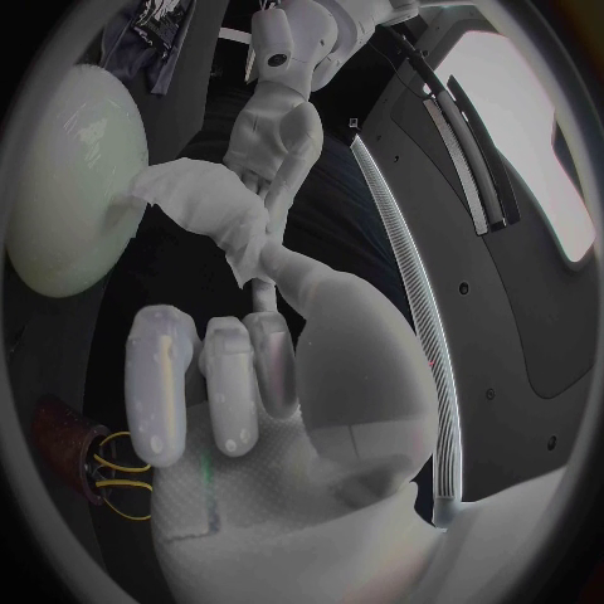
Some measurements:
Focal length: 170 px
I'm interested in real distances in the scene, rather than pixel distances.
The estimated distance from the point at (356, 126) to the point at (190, 307) is 3.0 m.
A string stretched from the point at (383, 233) to the point at (428, 225) would measure 0.5 m.
From the camera's viewpoint, the closer of the point at (186, 257) and the point at (428, 225) is the point at (186, 257).
The distance from the camera to the point at (356, 126) comes out to 2.0 m.
The point at (342, 264) sits 1.0 m from the camera.
The distance from the camera to the point at (190, 307) is 0.5 m.
Of the point at (339, 136) and the point at (383, 233), the camera is farther from the point at (339, 136).
